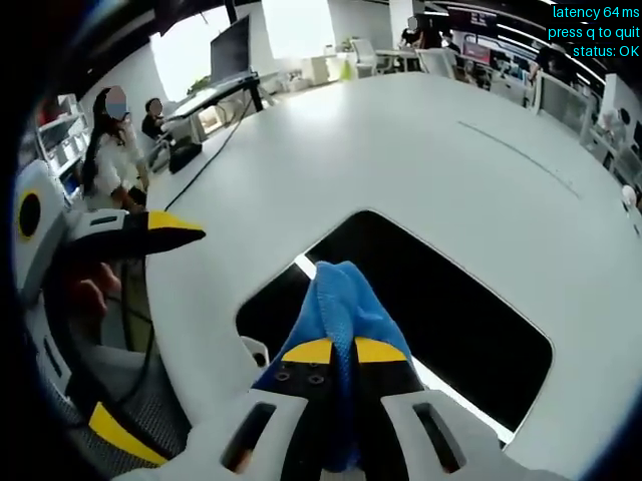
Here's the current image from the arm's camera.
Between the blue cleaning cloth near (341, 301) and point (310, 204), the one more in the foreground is the blue cleaning cloth near (341, 301).
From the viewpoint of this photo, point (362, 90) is 482 mm away.
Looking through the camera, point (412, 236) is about 173 mm away.
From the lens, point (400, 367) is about 74 mm away.
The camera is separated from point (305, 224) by 202 mm.
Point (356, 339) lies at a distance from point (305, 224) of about 126 mm.
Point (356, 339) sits 105 mm from the camera.
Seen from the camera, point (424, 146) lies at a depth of 262 mm.
